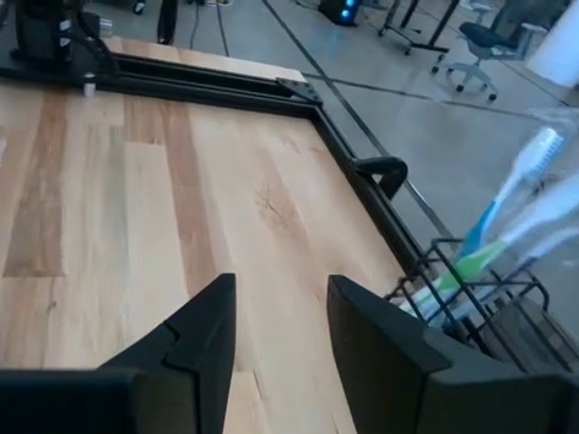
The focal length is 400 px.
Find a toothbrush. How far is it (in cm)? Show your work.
Location: (534, 158)
Edge pixels: (461, 256), (555, 130)
Size in pixels = √((555 − 461)² + (256 − 130)²) = 157 px
Actual size ≈ 9.7 cm
Distance from the camera = focal length × actual size / size in pixels = 400 × 9.7 / 157 = 24.7 cm
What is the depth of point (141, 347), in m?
0.065
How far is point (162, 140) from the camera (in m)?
0.454
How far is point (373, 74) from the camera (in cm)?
356.3
